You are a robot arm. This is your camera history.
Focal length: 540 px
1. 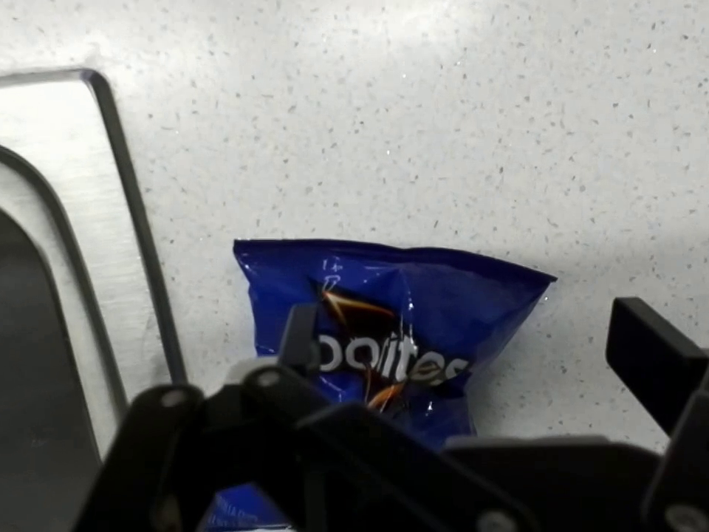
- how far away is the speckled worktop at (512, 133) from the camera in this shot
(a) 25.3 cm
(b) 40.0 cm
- (a) 25.3 cm
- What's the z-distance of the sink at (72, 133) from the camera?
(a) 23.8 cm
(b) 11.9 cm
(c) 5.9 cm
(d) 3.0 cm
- (a) 23.8 cm
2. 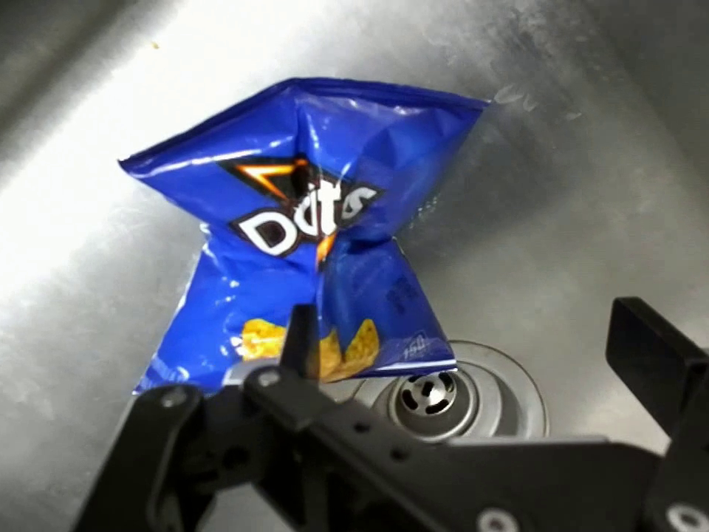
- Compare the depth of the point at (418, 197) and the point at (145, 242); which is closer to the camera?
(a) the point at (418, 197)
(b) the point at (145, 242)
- (a) the point at (418, 197)
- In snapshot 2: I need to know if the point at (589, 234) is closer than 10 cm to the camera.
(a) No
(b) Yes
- (a) No
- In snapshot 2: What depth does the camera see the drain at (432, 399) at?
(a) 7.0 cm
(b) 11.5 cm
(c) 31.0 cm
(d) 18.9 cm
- (c) 31.0 cm
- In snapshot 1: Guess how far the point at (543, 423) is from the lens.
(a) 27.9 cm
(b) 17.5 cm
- (a) 27.9 cm
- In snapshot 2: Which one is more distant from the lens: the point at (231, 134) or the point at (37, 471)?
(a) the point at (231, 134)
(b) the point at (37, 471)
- (b) the point at (37, 471)
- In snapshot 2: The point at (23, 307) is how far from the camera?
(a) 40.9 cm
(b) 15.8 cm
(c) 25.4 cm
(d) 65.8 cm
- (c) 25.4 cm
